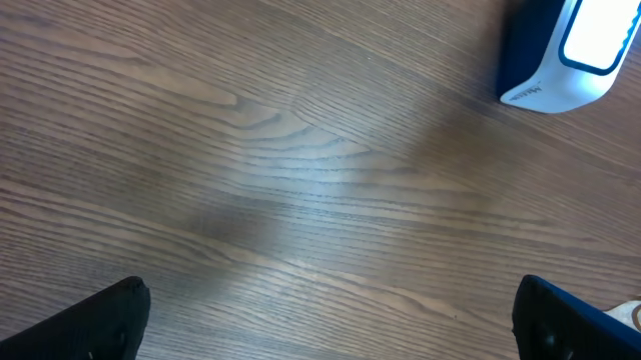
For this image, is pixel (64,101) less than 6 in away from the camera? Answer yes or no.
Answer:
No
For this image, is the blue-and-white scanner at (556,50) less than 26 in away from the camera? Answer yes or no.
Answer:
Yes
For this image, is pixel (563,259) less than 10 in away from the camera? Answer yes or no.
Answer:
No
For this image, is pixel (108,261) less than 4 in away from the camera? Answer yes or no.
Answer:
No
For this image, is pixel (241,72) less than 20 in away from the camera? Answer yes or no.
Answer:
Yes
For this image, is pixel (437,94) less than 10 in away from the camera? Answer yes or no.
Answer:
No
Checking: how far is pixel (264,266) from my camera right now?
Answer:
11.3 in
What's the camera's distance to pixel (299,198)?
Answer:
11.6 in
